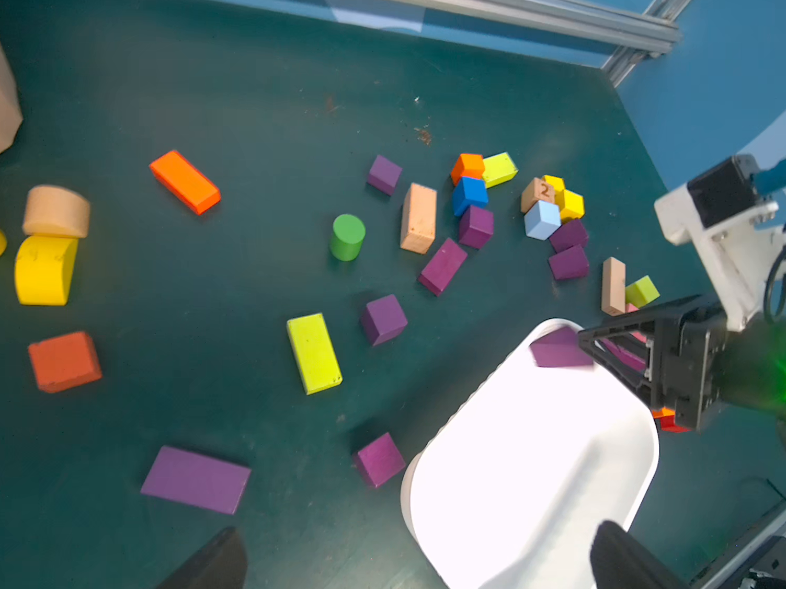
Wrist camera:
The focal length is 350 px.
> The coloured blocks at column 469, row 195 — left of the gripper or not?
no
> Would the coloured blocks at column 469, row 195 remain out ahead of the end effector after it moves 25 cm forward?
yes
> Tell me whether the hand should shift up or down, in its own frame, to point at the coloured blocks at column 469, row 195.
up
